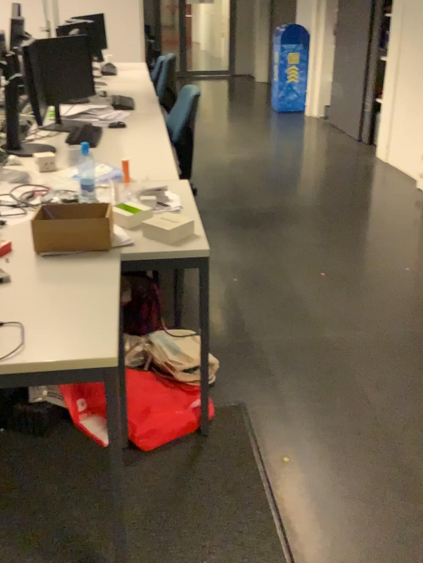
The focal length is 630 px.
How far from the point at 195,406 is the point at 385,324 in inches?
46.1

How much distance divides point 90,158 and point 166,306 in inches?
32.2

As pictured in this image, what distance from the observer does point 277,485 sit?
2058mm

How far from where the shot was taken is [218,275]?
353 cm

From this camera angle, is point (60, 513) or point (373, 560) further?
point (60, 513)

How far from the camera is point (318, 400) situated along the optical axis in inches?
97.5

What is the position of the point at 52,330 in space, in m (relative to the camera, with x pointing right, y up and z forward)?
(-0.38, -0.12, 1.50)

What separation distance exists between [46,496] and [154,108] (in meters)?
2.88

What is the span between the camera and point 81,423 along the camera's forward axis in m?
2.24

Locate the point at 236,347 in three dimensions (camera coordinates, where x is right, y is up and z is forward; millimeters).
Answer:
(110, -296, 2827)

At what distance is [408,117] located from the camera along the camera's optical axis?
16.1ft

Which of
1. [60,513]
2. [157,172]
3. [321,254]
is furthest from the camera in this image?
[321,254]

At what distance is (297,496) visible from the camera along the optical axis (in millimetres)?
2012

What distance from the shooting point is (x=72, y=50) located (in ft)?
12.2

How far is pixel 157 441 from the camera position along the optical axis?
2.17 metres

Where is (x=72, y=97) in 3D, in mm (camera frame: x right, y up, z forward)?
(-843, 1121, 3720)

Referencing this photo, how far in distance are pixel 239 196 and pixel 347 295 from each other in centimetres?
171

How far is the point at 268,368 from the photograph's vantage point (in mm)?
2676

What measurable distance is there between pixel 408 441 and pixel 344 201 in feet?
8.81

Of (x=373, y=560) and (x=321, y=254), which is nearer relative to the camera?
(x=373, y=560)

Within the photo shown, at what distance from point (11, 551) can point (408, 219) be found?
3382 millimetres

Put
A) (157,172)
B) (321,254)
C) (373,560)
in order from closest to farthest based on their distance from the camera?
(373,560) < (157,172) < (321,254)
